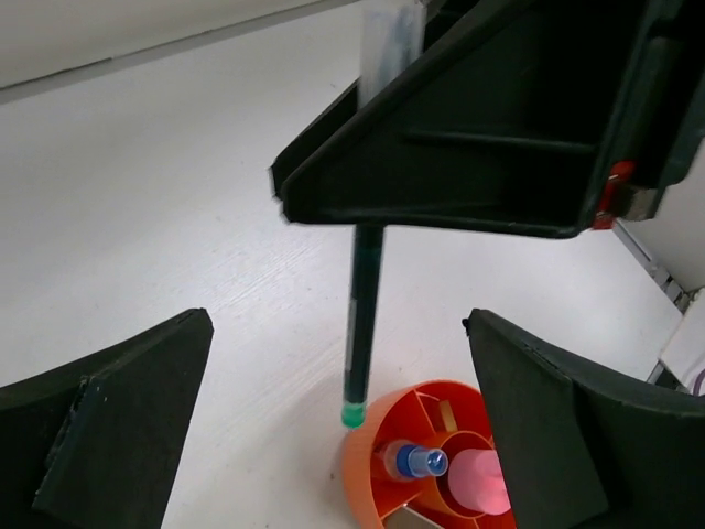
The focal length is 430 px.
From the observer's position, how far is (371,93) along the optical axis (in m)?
0.109

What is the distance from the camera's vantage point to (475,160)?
111 millimetres

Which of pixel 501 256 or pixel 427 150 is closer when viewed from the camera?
pixel 427 150

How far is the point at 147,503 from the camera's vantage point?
105mm

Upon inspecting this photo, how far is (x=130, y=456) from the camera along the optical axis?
97mm

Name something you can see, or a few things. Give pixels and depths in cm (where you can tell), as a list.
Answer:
- dark pen [362, 314]
- pink tube [485, 481]: 29.4 cm
- blue-capped bottle [414, 460]: 29.6 cm

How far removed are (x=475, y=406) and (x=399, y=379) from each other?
0.303 feet

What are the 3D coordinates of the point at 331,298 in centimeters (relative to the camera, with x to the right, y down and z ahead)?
(-2.7, 3.0, 47.2)

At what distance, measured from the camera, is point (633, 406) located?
0.213 ft

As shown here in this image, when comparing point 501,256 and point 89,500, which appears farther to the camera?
point 501,256

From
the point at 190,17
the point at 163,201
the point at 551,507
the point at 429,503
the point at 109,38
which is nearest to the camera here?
the point at 551,507

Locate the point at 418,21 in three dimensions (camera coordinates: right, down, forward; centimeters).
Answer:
(1.5, -6.1, 10.4)

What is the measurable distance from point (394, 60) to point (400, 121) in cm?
1.6

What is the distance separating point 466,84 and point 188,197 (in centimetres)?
41.1

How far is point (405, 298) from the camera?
1.656 ft

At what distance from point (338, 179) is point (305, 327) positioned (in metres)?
0.357

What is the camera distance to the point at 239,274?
44.7 centimetres

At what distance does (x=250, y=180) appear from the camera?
1.605ft
